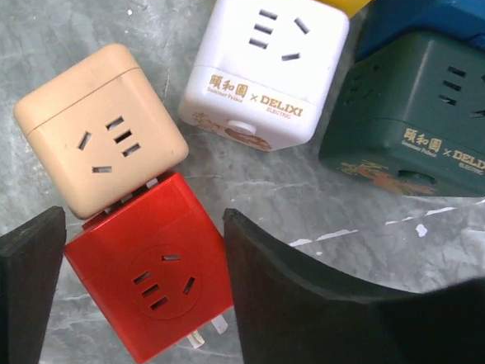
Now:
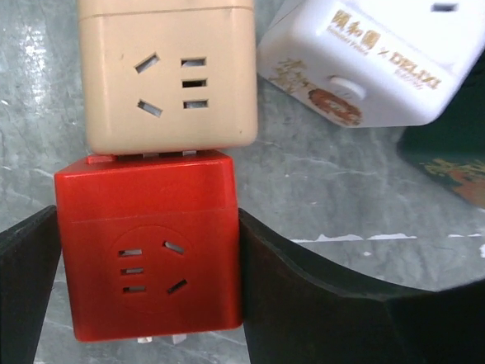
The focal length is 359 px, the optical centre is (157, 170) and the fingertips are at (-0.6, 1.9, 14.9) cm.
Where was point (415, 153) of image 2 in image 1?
[329, 161]
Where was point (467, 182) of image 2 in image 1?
[373, 176]
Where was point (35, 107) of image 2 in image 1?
[15, 185]
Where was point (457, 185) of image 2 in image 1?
[371, 180]
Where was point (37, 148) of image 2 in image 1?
[21, 217]
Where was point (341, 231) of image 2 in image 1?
[292, 238]
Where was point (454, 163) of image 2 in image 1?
[354, 164]
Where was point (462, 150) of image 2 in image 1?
[353, 153]
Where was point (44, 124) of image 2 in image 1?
[23, 197]
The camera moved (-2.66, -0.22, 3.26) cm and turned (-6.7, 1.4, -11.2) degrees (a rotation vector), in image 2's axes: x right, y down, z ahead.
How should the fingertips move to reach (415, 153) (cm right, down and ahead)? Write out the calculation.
Match in image 1: (329, 161)
Lens distortion: small
Without the rotation = (329, 161) rotated by (6.7, -1.4, 11.2) degrees = (322, 152)
Disparity in x = 322 - 415 = -93 px
Pixels from centre = 322 - 157 = 165 px
Depth = (focal length * move right - pixels from centre * move ahead) / disparity = (359 * (-2.66) - 165 * 3.26) / (-93) = (-954.94 - 537.9) / (-93) = -1492.84 / (-93) = 16.1 cm
Right of the camera = (x - centre x) * depth / focal length = (415 - 157) * 16.1 / 359 = 11.6 cm
Down from the camera = (y - centre y) * depth / focal length = (153 - 170) * 16.1 / 359 = -0.8 cm
Offset = (right, down, depth) - fingertips = (11.6, -0.8, 16.1) - (-0.6, 1.9, 14.9) = (12.2, -2.7, 1.2) cm
Between the fingers? no
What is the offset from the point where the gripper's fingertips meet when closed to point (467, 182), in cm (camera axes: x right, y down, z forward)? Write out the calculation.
Match in image 1: (373, 176)
Lens distortion: small
Without the rotation = (373, 176) rotated by (6.7, -1.4, 11.2) degrees = (360, 175)
Disparity in x = 360 - 467 = -107 px
Pixels from centre = 360 - 157 = 203 px
Depth = (focal length * move right - pixels from centre * move ahead) / disparity = (359 * (-2.66) - 203 * 3.26) / (-107) = (-954.94 - 661.78) / (-107) = -1616.72 / (-107) = 15.1 cm
Right of the camera ~ 13.2 cm
Down from the camera ~ 0.5 cm
Offset = (right, down, depth) - fingertips = (13.2, 0.5, 15.1) - (-0.6, 1.9, 14.9) = (13.8, -1.4, 0.2) cm
Between the fingers? no
